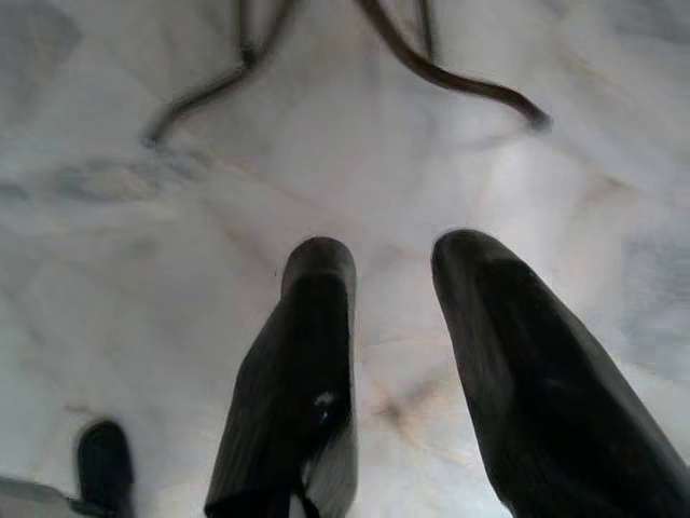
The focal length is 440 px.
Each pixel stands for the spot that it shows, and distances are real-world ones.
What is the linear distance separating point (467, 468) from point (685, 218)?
0.525 meters

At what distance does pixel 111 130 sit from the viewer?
2.453ft

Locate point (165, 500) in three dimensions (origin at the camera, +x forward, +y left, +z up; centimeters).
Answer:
(57.9, 24.4, -33.4)

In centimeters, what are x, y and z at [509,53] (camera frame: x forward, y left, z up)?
(76.7, -29.0, 35.4)

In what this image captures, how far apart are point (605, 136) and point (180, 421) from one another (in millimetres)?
822

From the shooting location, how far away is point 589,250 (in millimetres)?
658

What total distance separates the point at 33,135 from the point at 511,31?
0.881 m

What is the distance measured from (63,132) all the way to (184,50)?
0.262 metres

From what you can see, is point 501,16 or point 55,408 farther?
point 501,16

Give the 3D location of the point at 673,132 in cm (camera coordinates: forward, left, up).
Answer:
(76.8, -58.3, 21.4)

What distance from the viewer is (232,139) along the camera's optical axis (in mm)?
705

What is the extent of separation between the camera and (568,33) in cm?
79.1

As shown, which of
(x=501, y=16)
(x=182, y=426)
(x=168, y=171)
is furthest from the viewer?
(x=501, y=16)

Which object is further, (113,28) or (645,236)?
(113,28)

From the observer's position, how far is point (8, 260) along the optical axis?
680mm

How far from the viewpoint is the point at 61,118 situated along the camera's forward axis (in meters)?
0.775

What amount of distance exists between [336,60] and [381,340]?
0.488 metres

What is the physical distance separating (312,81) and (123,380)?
1.845 feet

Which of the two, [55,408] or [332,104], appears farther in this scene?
[332,104]

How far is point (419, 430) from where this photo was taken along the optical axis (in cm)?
59.8

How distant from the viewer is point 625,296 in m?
0.641

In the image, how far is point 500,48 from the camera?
30.22 inches

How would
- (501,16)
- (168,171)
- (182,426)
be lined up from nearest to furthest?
(182,426) < (168,171) < (501,16)
